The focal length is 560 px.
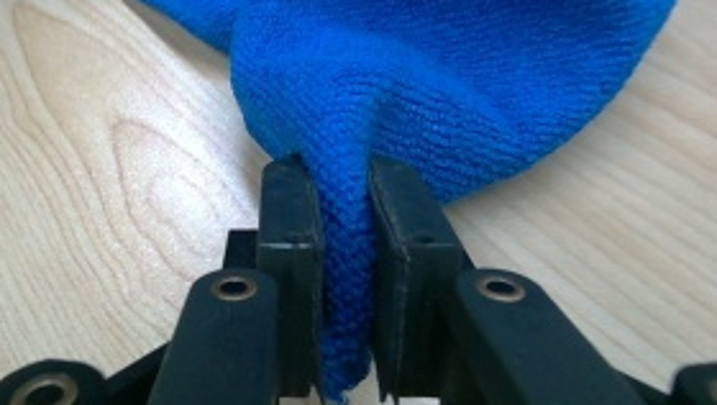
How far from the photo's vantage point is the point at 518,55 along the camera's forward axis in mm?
127

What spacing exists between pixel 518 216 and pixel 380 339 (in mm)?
66

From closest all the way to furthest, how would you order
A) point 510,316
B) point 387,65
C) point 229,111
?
point 510,316 → point 387,65 → point 229,111

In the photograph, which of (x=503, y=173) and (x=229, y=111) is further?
(x=229, y=111)

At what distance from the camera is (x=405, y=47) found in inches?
4.94

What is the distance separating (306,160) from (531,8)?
2.90 inches

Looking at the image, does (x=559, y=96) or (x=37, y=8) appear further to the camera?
(x=37, y=8)

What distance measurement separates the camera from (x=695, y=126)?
0.156 metres

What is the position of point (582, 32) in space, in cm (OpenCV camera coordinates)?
(4.6, -3.5, 11.9)

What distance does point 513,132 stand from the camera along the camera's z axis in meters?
0.111

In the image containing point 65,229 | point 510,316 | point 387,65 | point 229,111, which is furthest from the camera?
point 229,111

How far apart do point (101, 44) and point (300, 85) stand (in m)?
0.084

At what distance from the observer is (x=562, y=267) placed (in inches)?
5.23

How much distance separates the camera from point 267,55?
10.6 centimetres

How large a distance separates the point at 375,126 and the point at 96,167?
0.243ft

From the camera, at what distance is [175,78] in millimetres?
144

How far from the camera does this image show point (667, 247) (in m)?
0.138

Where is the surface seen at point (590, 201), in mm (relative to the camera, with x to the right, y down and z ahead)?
(55, -1, 142)

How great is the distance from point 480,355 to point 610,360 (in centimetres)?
7.3

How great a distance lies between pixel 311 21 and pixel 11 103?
8.4 cm

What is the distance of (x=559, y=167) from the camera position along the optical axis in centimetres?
14.5

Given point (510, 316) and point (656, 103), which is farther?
point (656, 103)

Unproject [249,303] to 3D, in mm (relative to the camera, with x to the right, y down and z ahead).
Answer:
(-13, 12, 65)
